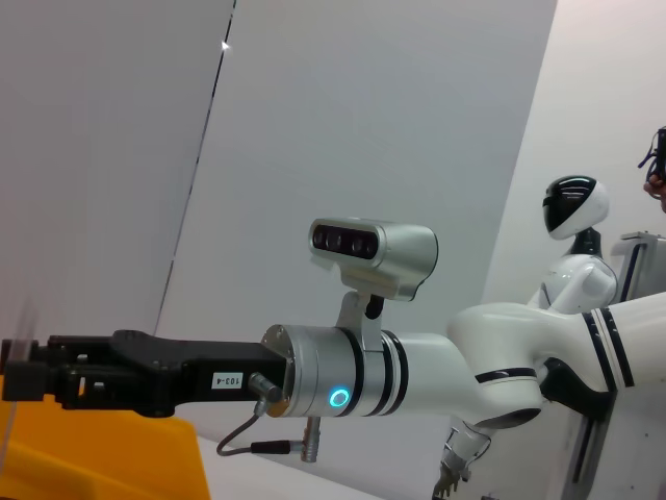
Depth check: which is nearer the camera, point column 519, row 85 or point column 169, row 438?

Point column 169, row 438

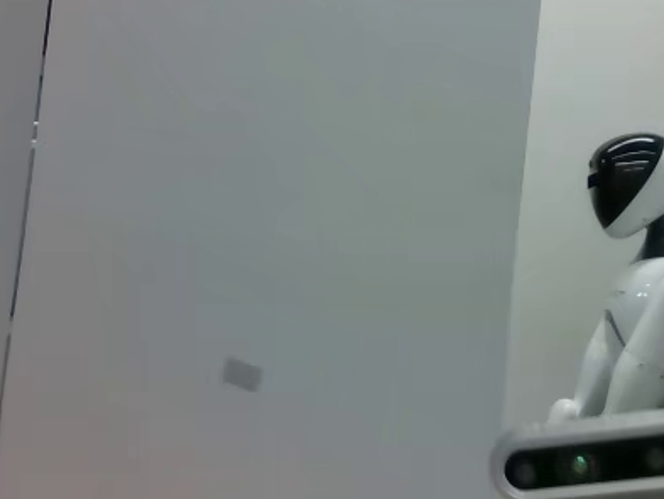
Depth check: which is nearer the camera, point column 517, row 107 or point column 614, row 227?

Point column 517, row 107

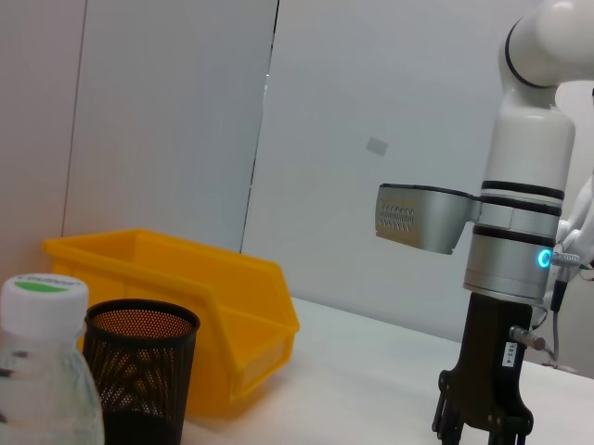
Depth check: which is nearer the camera, point column 380, row 107 or point column 283, row 348?

Point column 283, row 348

